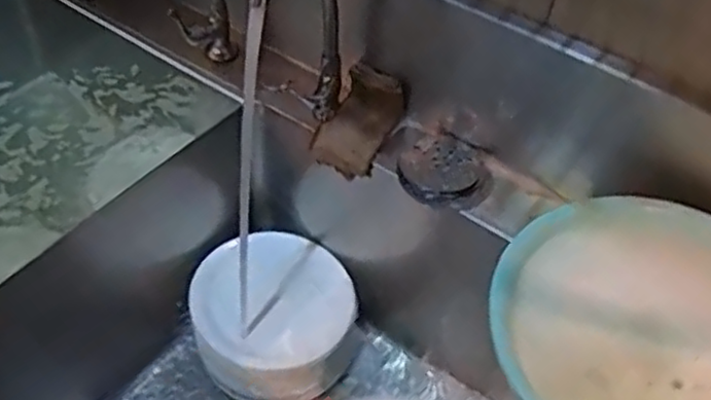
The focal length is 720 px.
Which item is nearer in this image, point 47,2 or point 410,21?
point 410,21

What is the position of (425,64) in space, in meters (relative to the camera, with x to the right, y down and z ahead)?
(0.098, -0.190, 1.002)

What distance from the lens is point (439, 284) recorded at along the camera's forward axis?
1125 mm

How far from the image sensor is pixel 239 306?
3.426 ft

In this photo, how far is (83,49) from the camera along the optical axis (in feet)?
3.794

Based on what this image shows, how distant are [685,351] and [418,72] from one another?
521mm

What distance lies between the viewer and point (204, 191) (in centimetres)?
101.6

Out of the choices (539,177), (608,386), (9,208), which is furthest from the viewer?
(539,177)

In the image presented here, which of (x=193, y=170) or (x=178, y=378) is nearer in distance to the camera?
(x=193, y=170)

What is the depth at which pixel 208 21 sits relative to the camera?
3.313 feet

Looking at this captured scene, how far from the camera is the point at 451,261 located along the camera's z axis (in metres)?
1.119

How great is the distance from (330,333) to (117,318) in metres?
0.294

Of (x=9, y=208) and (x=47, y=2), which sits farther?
(x=47, y=2)

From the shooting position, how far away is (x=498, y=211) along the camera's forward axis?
913 millimetres

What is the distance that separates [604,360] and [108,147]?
67.3cm

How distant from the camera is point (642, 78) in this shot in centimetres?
75.1

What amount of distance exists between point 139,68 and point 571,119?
0.614 m

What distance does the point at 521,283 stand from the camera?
2.309 feet

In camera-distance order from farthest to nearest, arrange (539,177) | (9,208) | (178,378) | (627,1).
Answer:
1. (178,378)
2. (539,177)
3. (9,208)
4. (627,1)

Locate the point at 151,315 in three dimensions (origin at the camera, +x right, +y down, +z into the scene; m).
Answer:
(-0.294, 0.166, 1.044)

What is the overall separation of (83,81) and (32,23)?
21.3cm

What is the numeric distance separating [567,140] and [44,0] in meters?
0.846

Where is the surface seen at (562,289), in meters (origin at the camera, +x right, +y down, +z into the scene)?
(0.205, 0.089, 0.706)
